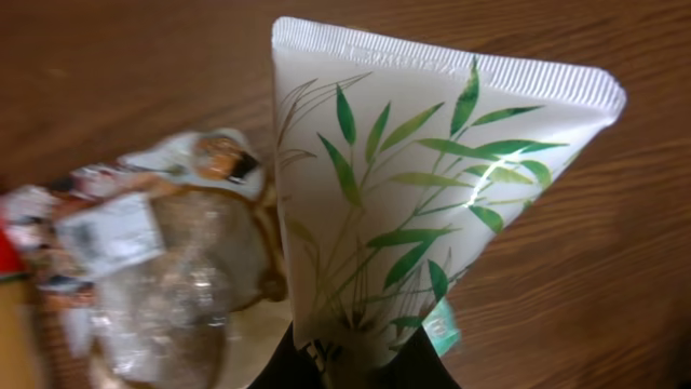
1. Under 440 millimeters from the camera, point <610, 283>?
Yep.
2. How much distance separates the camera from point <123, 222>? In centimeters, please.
20.8
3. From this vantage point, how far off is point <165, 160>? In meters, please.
0.214
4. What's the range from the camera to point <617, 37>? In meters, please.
0.309
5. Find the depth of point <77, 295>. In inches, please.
8.1
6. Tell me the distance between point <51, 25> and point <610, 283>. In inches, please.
18.6
